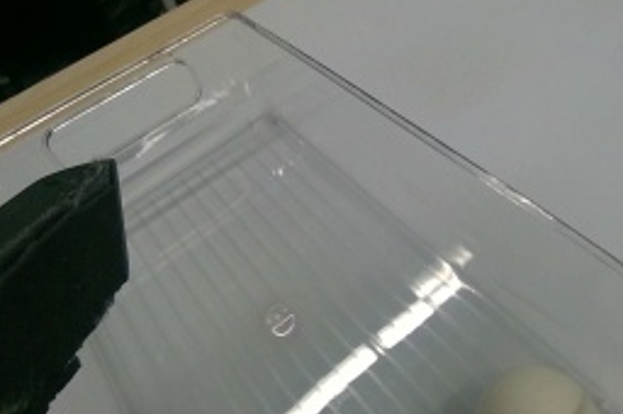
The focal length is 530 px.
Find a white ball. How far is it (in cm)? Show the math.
Position in the image: (539, 405)
Edge pixels: (483, 400), (590, 400)
Size in pixels = 590 − 483 = 107 px
Actual size ≈ 3.4 cm
Distance from the camera = focal length × actual size ÷ size in pixels = 530 × 3.4 ÷ 107 = 16.8 cm
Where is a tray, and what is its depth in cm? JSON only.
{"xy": [356, 278], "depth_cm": 25.8}
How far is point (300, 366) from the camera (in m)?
0.234
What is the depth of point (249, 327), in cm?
25.0
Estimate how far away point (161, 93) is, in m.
0.388
